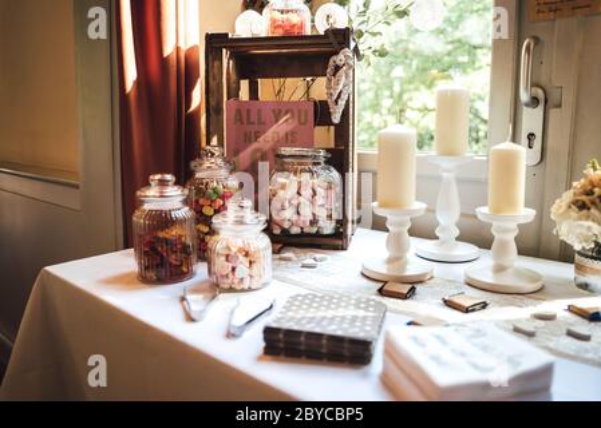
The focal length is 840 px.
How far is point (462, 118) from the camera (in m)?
1.570
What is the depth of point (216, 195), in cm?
160.4
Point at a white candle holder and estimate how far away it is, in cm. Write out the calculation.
Pixel: (449, 217)
Edge pixels: (447, 261), (449, 157)
Apparent size = √((449 - 447)² + (261 - 157)²) = 104 px
Real size ≈ 20.3 cm
Depth = focal length × real size / apparent size = 840 × 20.3 / 104 = 164.0 cm
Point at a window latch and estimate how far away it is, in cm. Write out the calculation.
Pixel: (532, 106)
Edge pixels: (528, 38), (534, 165)
Apparent size = √((534 - 528)² + (165 - 38)²) = 127 px
Real size ≈ 25.0 cm
Depth = focal length × real size / apparent size = 840 × 25.0 / 127 = 165.4 cm
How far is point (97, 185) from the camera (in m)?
2.104
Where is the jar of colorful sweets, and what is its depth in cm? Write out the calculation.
Pixel: (209, 191)
Edge pixels: (200, 258), (216, 147)
Apparent size = √((216 - 200)² + (258 - 147)²) = 112 px
Real size ≈ 21.7 cm
Depth = focal length × real size / apparent size = 840 × 21.7 / 112 = 162.8 cm
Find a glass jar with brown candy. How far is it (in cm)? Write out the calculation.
Pixel: (163, 232)
Edge pixels: (161, 174), (166, 282)
Apparent size = √((166 - 161)² + (282 - 174)²) = 108 px
Real size ≈ 19.3 cm
Depth = focal length × real size / apparent size = 840 × 19.3 / 108 = 150.1 cm
